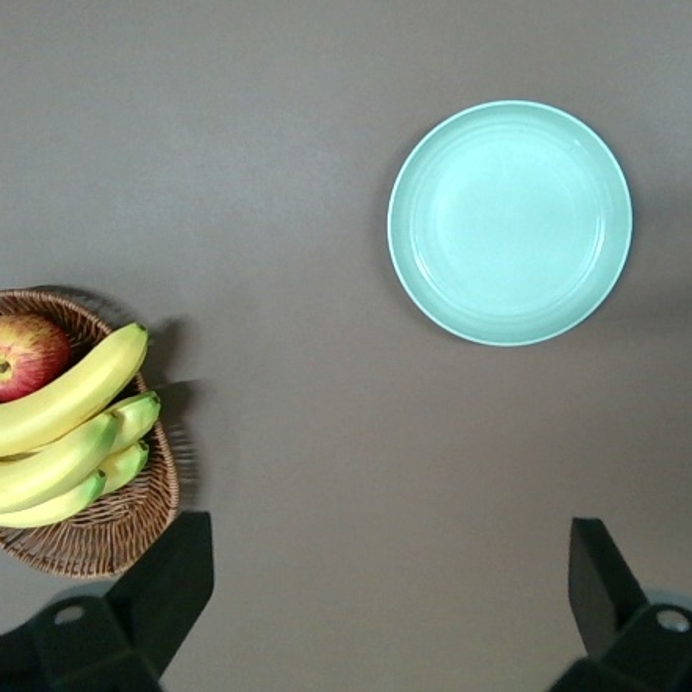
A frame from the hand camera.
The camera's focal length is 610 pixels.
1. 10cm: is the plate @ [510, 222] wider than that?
Yes
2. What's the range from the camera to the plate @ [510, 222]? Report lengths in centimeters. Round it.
Around 51cm.
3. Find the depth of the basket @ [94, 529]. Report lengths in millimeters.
584mm or so.
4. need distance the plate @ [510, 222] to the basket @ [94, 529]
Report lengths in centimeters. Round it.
Just about 49cm.
